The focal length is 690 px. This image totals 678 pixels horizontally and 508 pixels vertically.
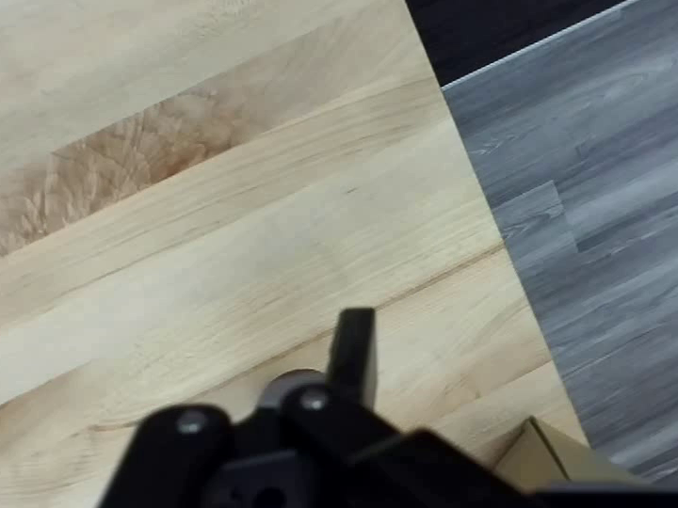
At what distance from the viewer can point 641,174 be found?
1.441 metres

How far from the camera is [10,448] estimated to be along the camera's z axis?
20.27 inches

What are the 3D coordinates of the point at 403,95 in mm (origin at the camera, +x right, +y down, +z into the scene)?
(42, -103, 446)

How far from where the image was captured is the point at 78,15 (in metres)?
0.420

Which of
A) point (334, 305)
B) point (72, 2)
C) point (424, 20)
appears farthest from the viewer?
point (424, 20)

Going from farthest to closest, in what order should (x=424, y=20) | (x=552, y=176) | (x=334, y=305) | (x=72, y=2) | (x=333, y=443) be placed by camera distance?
(x=552, y=176), (x=424, y=20), (x=334, y=305), (x=72, y=2), (x=333, y=443)

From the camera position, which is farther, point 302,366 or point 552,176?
point 552,176

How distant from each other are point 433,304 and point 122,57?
0.256m

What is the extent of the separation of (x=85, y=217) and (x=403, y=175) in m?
0.203

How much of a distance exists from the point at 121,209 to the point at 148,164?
0.114 feet

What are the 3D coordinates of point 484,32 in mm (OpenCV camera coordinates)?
(281, -429, 1314)

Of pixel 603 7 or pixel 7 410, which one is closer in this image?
pixel 7 410

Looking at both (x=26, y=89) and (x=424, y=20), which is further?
(x=424, y=20)

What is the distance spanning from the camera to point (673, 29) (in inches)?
52.87

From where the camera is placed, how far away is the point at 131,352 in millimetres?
497

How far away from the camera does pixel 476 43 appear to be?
51.87 inches

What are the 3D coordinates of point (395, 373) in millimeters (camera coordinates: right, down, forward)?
(43, 89, 516)

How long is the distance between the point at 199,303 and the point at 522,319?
234mm

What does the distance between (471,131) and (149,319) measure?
3.302 feet

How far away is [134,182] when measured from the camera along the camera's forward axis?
1.493 feet

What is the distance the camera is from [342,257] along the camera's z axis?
0.481 meters

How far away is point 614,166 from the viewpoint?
1427mm

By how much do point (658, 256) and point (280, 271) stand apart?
1.291m
